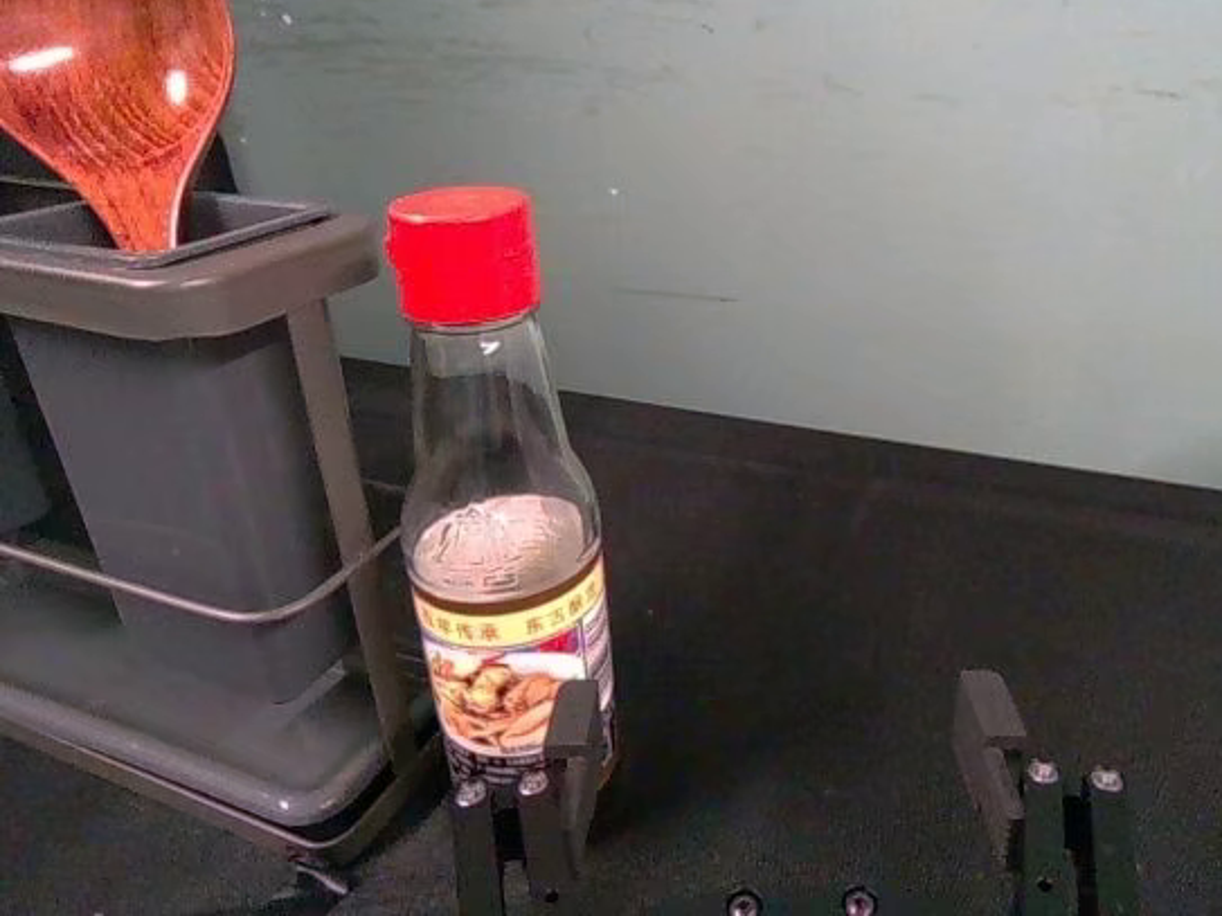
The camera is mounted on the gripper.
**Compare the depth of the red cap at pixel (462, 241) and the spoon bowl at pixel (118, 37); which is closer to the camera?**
The red cap.

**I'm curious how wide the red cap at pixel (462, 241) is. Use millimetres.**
30 millimetres.

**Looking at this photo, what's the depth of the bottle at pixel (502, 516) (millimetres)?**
201 millimetres.

